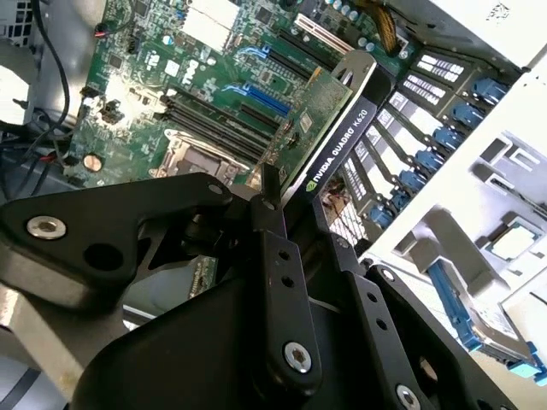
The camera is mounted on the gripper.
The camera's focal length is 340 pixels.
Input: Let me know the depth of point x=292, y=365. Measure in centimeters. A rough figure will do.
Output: 6 centimeters
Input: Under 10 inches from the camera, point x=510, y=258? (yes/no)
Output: no
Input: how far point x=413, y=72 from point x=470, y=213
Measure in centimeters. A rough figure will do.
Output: 22 centimeters
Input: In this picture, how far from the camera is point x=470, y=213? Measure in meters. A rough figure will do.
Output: 0.44 meters
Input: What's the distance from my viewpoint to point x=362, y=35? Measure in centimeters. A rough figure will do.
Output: 32 centimeters
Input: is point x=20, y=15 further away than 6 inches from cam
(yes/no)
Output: yes
